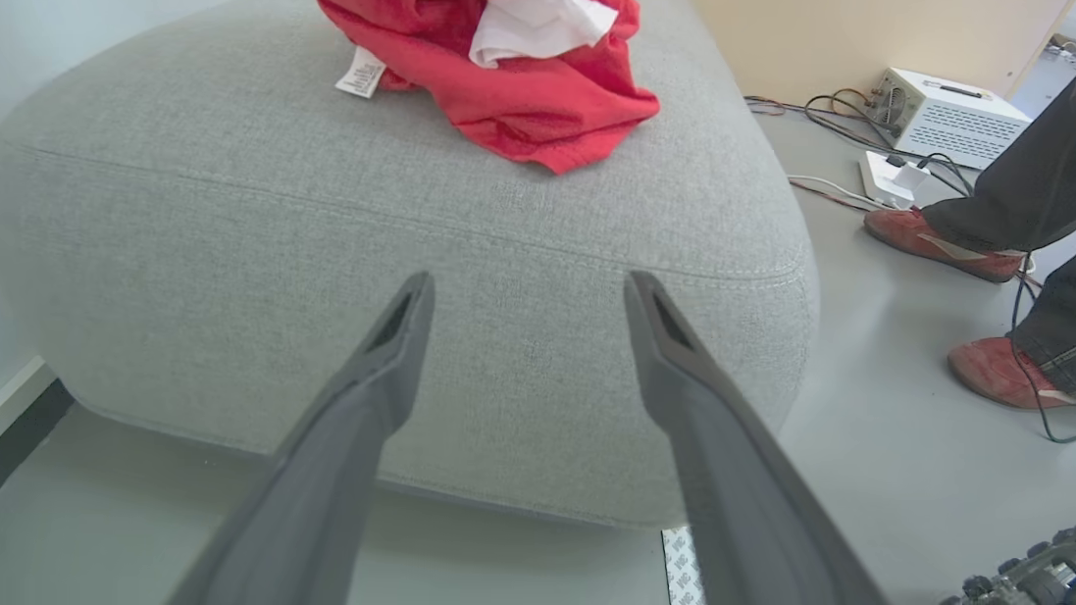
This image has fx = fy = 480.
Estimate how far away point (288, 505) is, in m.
0.061
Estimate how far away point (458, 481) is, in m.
0.319
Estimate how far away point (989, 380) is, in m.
0.608
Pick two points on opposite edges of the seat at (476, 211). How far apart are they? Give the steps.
Physical span ≈ 49.1 cm
Edges: (7, 118), (817, 280)
Apparent span = √((817 - 7)² + (280 - 118)²) = 826 px
